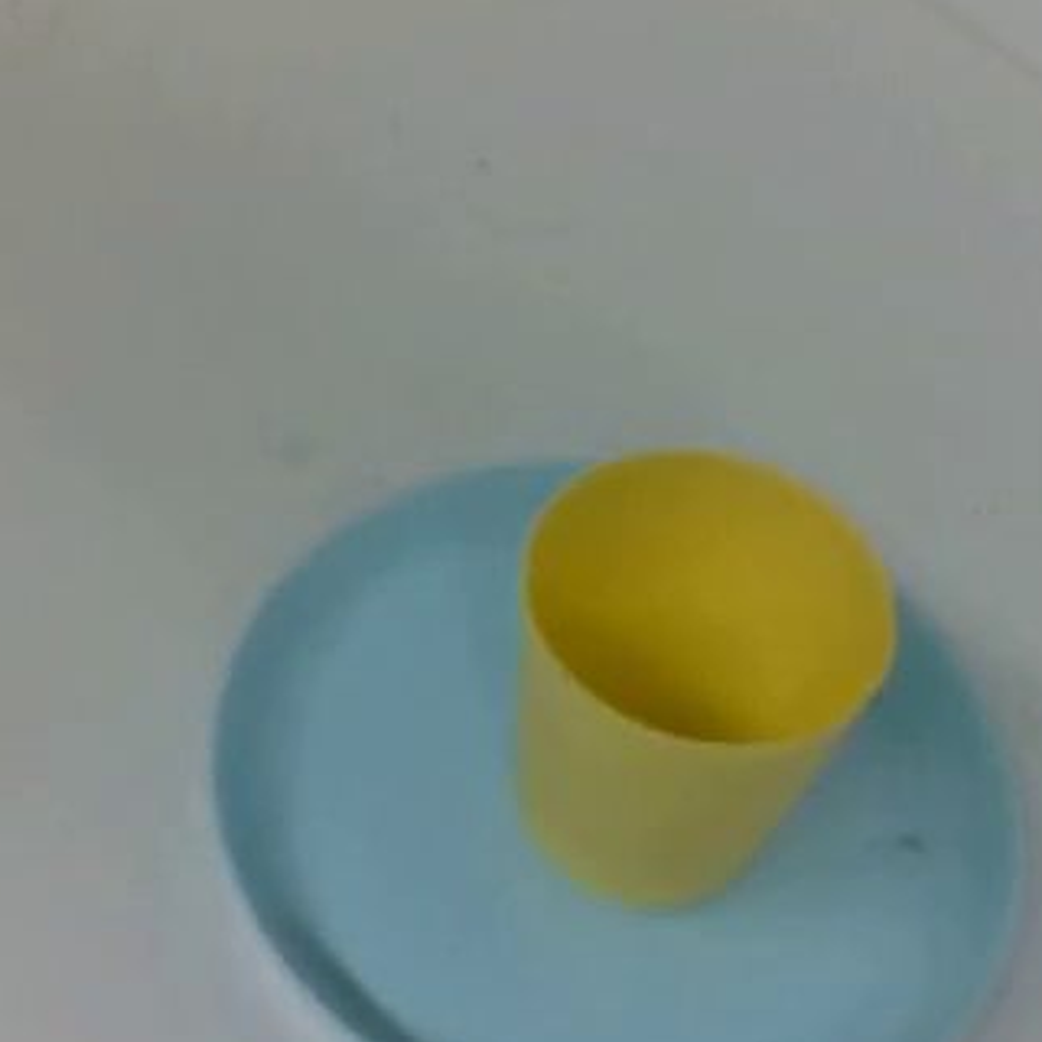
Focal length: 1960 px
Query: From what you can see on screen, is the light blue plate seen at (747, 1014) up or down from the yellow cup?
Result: down
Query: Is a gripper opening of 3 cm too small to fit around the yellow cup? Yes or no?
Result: yes
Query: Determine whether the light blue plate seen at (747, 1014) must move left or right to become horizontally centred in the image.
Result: left
